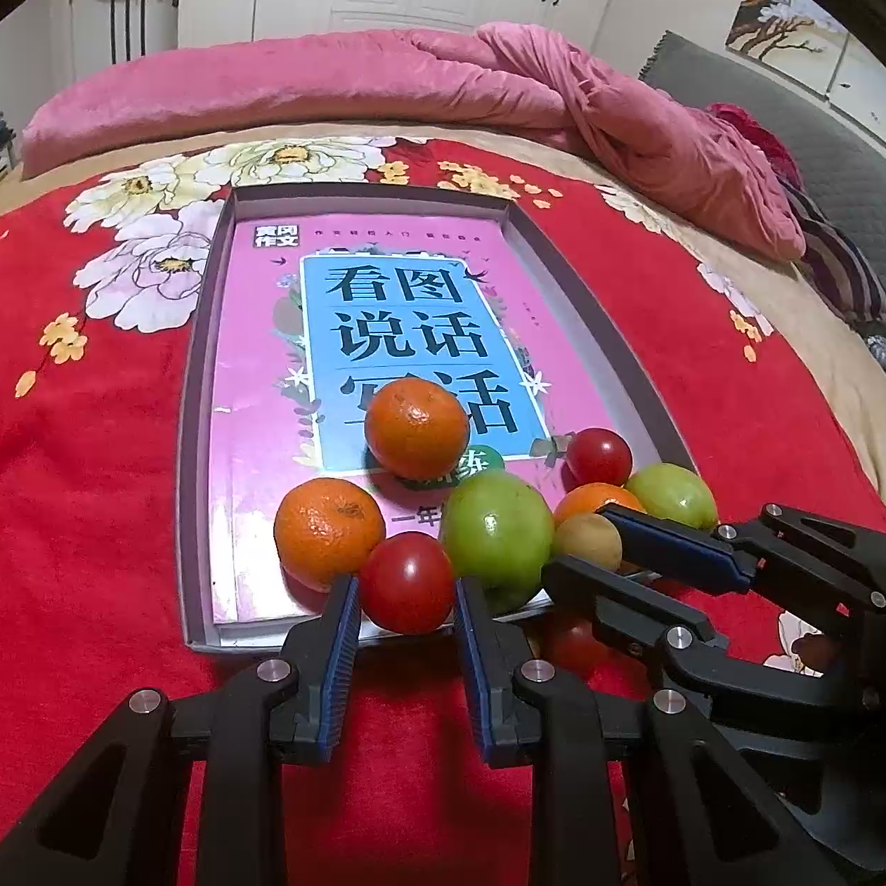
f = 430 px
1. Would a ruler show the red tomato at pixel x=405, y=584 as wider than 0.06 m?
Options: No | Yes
No
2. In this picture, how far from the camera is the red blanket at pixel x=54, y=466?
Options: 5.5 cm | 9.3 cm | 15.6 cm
15.6 cm
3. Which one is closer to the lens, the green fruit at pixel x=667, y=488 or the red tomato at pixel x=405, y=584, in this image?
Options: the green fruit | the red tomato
the red tomato
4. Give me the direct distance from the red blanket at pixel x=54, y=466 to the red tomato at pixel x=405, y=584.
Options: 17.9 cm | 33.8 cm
17.9 cm
